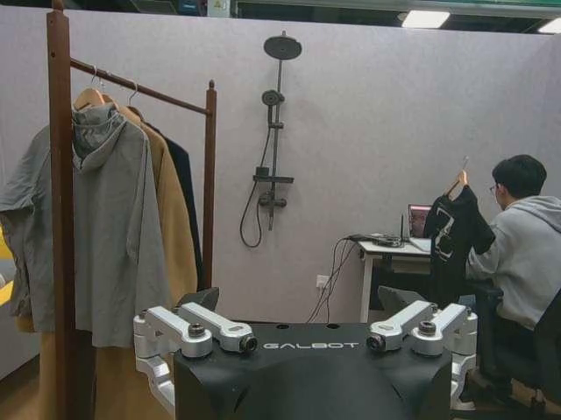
Query: need distance the point at (425,157) to the point at (180,130)
In meters, please. Number only.
Result: 1.74
Query: Who is nearer to the camera, the point at (515,179) or the point at (180,130)?
Result: point at (515,179)
Query: Please tell me the depth of the point at (349,206) as seen from the camera. In meters, please. Number only.
Result: 2.47
